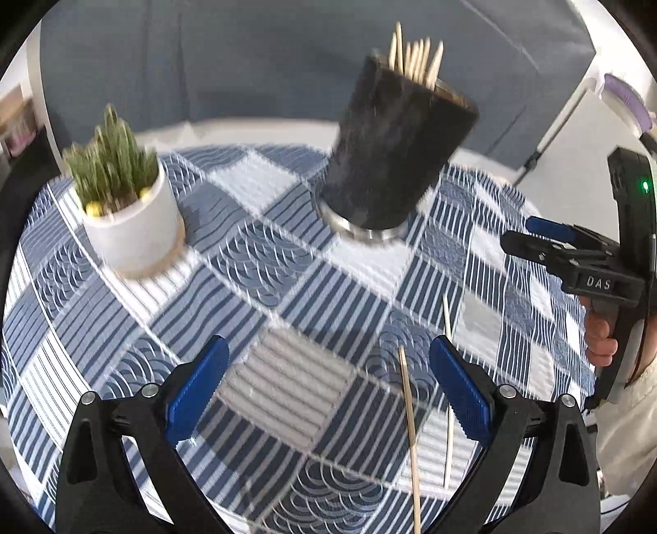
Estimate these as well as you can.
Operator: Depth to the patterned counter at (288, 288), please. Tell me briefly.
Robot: Depth: 20.1 cm.
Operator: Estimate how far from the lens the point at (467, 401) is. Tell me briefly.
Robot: About 7.1 cm.
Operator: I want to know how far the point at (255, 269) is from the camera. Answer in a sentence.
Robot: That's 20.0 cm.
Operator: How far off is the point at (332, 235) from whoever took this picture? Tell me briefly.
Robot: Roughly 24.3 cm.
